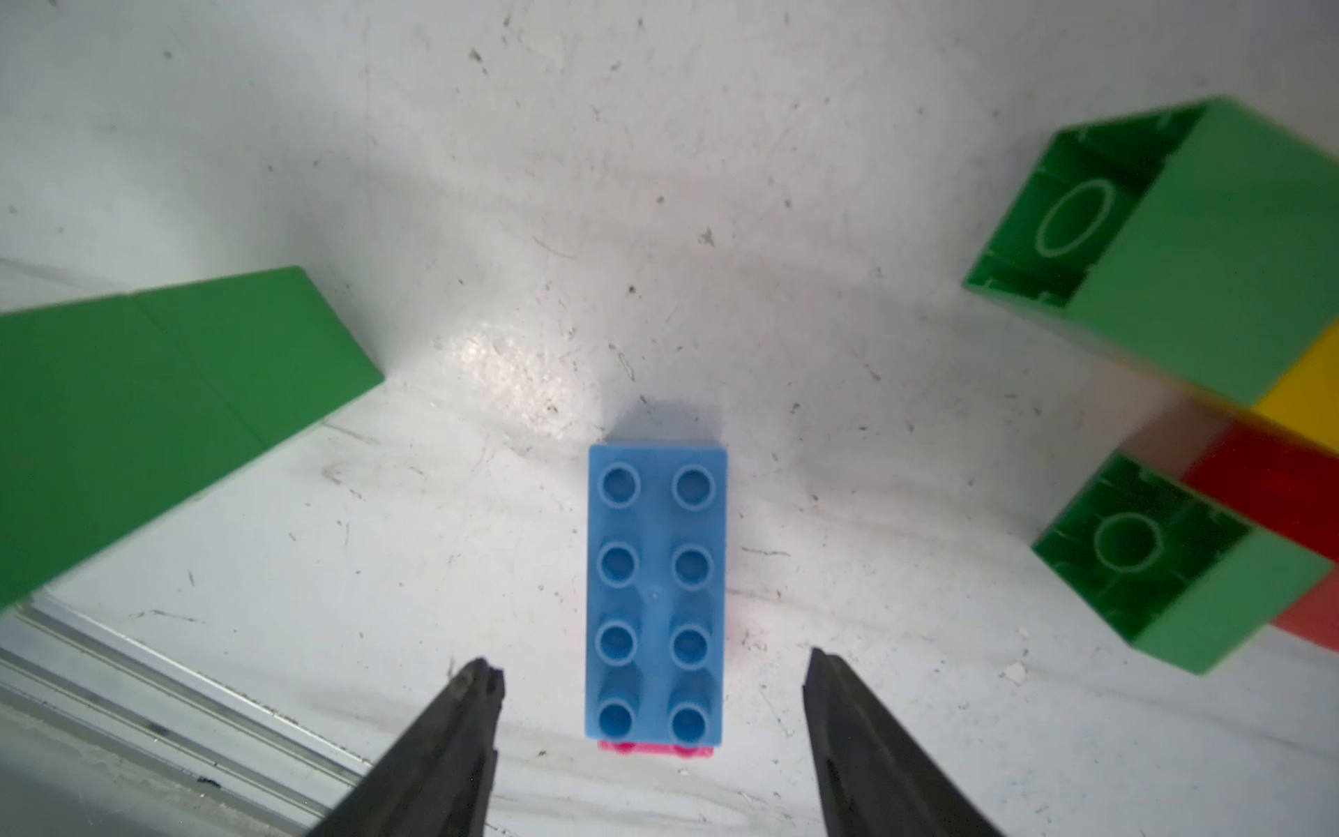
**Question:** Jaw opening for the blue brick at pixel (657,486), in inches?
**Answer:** 1.2 in

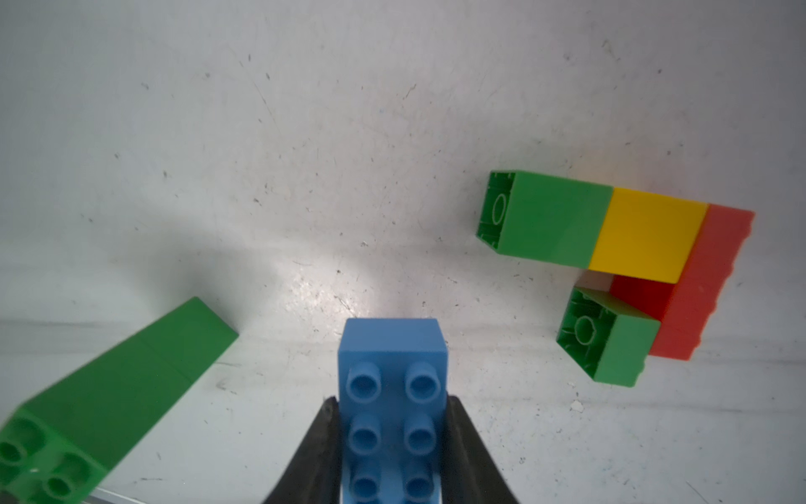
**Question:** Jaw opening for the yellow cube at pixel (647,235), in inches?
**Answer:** 1.5 in

